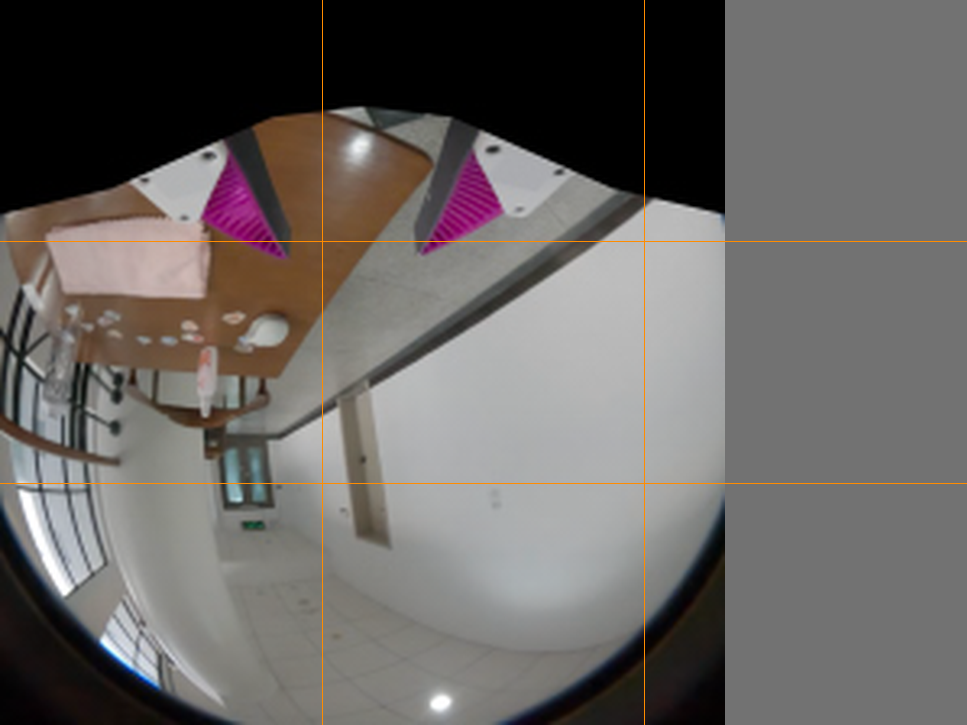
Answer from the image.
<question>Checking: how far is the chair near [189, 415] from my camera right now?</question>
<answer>About 1.095 m</answer>
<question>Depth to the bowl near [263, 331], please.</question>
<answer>About 0.476 m</answer>
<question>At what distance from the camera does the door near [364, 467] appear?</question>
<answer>About 3.847 m</answer>
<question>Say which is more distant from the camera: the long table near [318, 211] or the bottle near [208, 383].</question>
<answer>The bottle</answer>
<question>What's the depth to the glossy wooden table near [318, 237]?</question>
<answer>About 0.331 m</answer>
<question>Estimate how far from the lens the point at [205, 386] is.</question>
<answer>About 0.523 m</answer>
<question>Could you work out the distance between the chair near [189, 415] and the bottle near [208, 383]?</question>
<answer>About 0.758 m</answer>
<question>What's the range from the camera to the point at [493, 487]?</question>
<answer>About 1.840 m</answer>
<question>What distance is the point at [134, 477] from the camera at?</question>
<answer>About 1.066 m</answer>
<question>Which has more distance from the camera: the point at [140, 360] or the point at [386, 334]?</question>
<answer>The point at [386, 334]</answer>
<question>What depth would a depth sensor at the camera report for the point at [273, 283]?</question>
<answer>About 0.405 m</answer>
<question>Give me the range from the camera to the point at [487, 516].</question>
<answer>About 1.842 m</answer>
